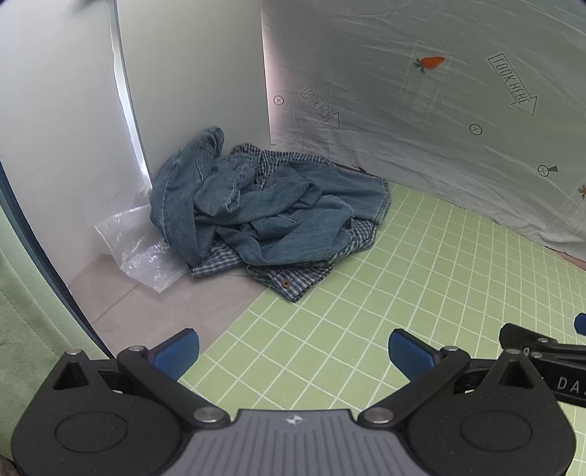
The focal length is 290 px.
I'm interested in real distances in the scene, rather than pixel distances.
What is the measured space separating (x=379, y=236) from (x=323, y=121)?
0.371 metres

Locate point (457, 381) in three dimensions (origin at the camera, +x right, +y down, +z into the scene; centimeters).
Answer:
(5.5, 4.6, 7.6)

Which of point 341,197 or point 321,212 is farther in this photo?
point 341,197

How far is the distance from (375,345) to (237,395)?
19.3cm

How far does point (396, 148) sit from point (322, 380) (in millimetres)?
564

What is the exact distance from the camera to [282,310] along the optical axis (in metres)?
0.408

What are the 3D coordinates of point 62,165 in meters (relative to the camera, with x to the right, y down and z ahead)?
(-0.405, -0.139, 0.379)

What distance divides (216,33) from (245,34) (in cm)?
8.9

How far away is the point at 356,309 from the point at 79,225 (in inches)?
20.67

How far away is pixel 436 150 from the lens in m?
0.594

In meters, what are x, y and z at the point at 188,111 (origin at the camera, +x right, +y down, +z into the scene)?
(-0.217, -0.270, 0.541)

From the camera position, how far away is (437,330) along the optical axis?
1.205 ft

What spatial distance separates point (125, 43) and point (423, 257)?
0.667 m

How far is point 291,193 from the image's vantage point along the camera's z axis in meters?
0.539

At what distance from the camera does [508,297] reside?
40.0cm

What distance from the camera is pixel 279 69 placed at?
26.14 inches

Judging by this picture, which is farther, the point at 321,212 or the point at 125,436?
the point at 321,212

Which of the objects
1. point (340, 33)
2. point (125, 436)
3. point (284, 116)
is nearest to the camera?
point (125, 436)

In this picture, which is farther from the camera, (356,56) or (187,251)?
(356,56)

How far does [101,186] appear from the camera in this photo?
46.3 centimetres

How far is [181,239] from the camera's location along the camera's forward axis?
42.7 centimetres

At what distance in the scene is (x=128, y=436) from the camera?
0.043 metres

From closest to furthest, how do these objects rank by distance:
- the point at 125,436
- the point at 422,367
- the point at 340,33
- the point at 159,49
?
the point at 125,436
the point at 422,367
the point at 159,49
the point at 340,33
